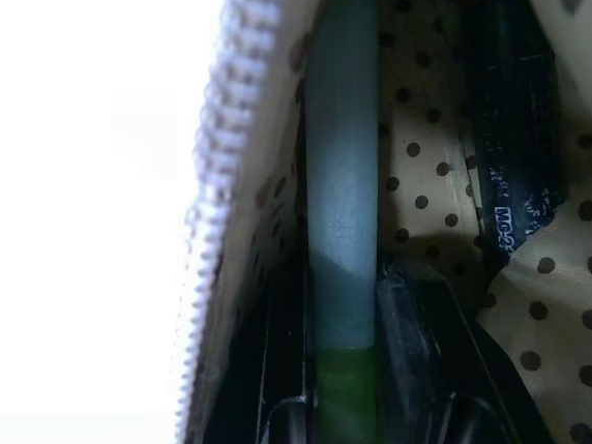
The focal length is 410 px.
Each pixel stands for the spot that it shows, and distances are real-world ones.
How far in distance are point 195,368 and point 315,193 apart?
0.129 ft

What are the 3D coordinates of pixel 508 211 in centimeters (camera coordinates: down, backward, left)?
(-0.2, -9.1, -4.8)

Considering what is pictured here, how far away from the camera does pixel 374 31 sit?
7.6cm

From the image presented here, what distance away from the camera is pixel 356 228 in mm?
81

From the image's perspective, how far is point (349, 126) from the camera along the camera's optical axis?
7.8 cm

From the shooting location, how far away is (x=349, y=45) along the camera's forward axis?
75mm

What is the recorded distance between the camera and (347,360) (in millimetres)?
84

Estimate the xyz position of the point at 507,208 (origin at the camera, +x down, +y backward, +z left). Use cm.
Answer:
(-0.3, -9.1, -4.8)

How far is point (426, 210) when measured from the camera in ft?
0.33

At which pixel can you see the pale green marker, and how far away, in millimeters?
(341,189), 80 millimeters

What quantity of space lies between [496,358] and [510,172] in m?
0.04

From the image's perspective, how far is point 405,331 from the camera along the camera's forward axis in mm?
67

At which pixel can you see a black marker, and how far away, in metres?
[512, 157], 0.089 metres

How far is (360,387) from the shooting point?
0.280 ft

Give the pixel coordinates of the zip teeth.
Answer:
[211,178]

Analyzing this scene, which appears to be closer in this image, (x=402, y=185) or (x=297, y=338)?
(x=297, y=338)

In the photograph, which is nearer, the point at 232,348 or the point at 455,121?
the point at 232,348

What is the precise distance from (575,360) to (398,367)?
44 mm

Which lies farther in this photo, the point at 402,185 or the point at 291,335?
the point at 402,185

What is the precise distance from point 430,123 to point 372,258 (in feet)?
0.12
